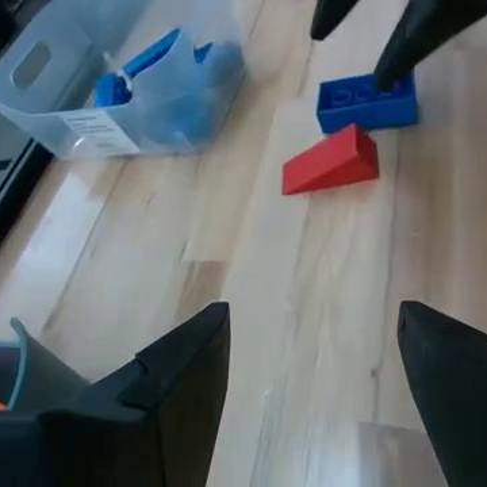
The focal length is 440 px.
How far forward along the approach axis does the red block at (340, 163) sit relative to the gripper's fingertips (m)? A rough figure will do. 0.17
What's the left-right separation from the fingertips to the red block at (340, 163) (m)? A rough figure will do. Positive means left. -0.03
